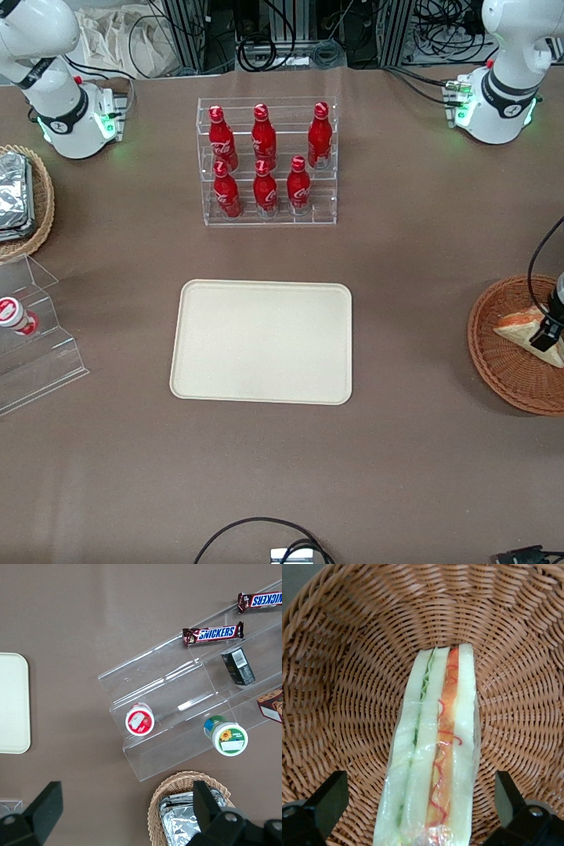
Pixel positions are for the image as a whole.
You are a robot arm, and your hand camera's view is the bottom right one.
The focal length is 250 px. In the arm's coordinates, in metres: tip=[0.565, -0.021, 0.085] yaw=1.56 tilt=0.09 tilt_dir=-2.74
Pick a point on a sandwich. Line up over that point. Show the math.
Sandwich: pixel (437, 749)
Where the gripper would land: (423, 774)
Offset right in the image ≈ 0.010 m
Offset up in the image ≈ 0.020 m
Image right, in the arm's axes = (cos(yaw), sin(yaw)) = (cos(1.56), sin(1.56)) = (0.011, 1.000)
Image up, in the arm's axes = (-sin(yaw), cos(yaw)) = (-1.000, 0.011)
Move = offset right × image right + offset up × image up = 0.010 × (0.011, 1.000) + 0.020 × (-1.000, 0.011) = (-0.020, 0.010) m
Target = tip + move = (0.565, -0.021) + (-0.020, 0.010) = (0.545, -0.011) m
Length of the move = √((-0.020)² + 0.010²) = 0.022 m
Lined up to begin with (within 0.02 m)? 0.022 ≥ 0.02, so no
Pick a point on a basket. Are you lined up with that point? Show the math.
Basket: pixel (544, 665)
Where the gripper would land: (423, 774)
Offset right in the image ≈ 0.101 m
Offset up in the image ≈ 0.072 m
Image right, in the arm's axes = (cos(yaw), sin(yaw)) = (cos(1.56), sin(1.56)) = (0.011, 1.000)
Image up, in the arm's axes = (-sin(yaw), cos(yaw)) = (-1.000, 0.011)
Move = offset right × image right + offset up × image up = 0.101 × (0.011, 1.000) + 0.072 × (-1.000, 0.011) = (-0.071, 0.102) m
Target = tip + move = (0.565, -0.021) + (-0.071, 0.102) = (0.494, 0.081) m
Length of the move = √((-0.071)² + 0.102²) = 0.124 m
Lined up (within 0.02 m)? 0.124 ≥ 0.02, so no
